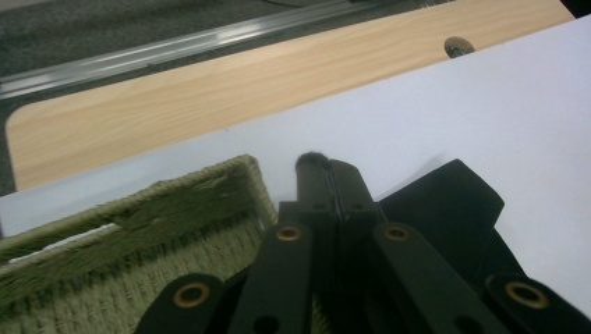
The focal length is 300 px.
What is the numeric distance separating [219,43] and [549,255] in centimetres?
113.4

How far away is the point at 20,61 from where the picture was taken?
3.271ft

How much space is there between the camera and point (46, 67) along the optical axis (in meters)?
0.997

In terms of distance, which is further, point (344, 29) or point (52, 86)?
point (52, 86)

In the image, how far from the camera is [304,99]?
14.17 inches

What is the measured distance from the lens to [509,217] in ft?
1.064

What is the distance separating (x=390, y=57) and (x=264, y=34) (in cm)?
90.2

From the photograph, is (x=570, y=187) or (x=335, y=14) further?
(x=335, y=14)

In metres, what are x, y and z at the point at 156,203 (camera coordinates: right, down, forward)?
(-0.081, 0.021, 0.175)

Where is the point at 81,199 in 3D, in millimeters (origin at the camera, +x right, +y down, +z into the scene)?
(-189, 29, 265)

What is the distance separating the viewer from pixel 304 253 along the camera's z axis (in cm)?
6.5

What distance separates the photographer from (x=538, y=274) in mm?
307

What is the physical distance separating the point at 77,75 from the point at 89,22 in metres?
0.235

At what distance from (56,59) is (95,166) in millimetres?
1018

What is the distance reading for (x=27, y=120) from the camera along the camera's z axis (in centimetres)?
30.3

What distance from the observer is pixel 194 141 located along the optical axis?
299mm

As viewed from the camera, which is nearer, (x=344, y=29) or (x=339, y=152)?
(x=339, y=152)
